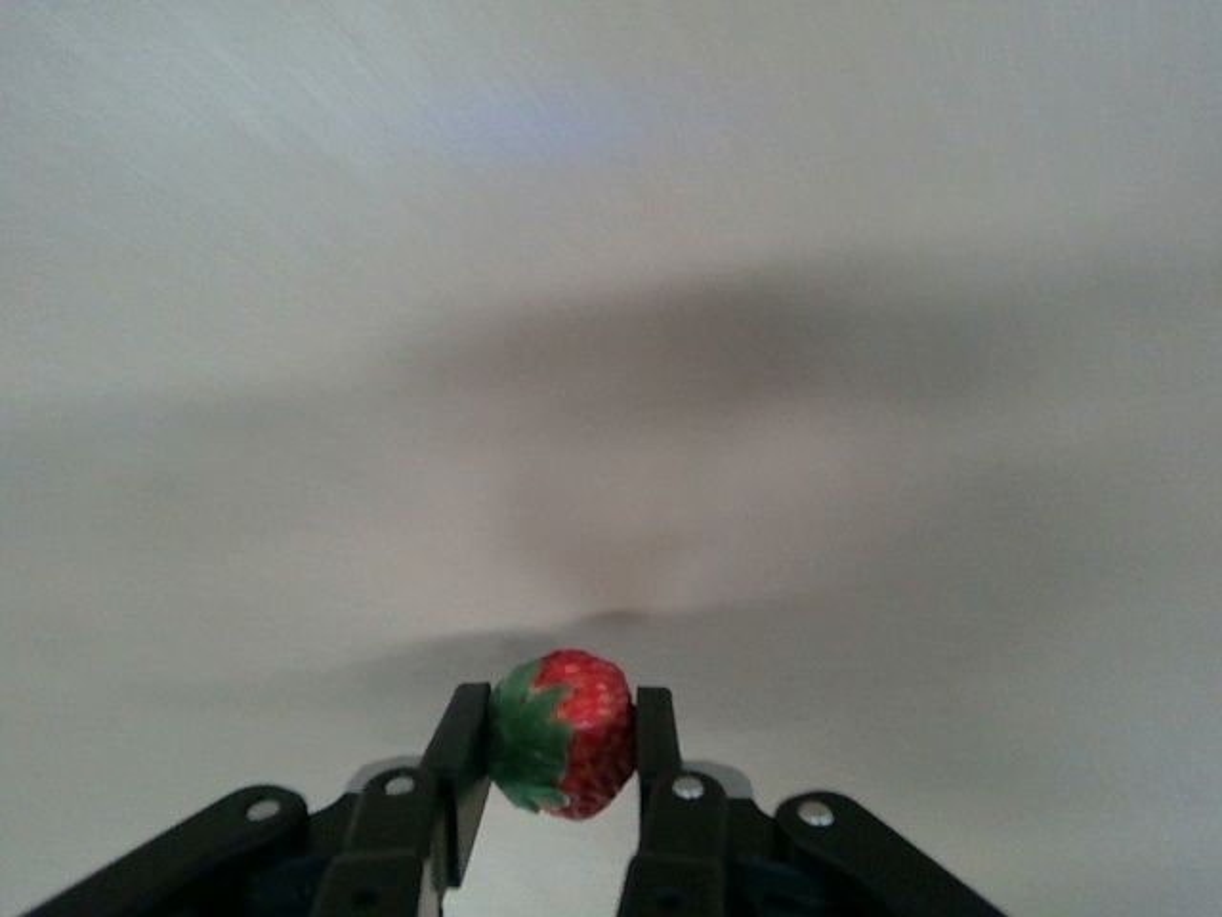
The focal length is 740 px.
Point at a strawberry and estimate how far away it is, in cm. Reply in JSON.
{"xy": [562, 730], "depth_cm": 13.6}
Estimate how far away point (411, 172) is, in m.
0.148
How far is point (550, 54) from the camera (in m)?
0.142
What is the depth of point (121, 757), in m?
0.193
